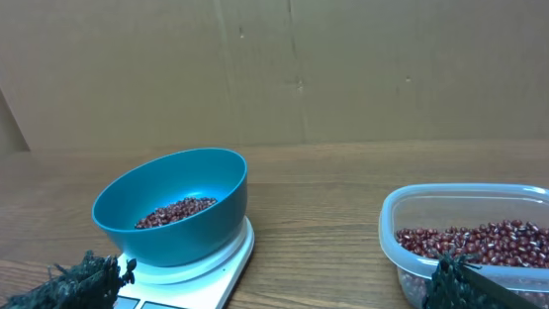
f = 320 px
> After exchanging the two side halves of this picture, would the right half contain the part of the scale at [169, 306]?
yes
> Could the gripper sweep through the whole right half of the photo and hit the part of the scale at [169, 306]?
no
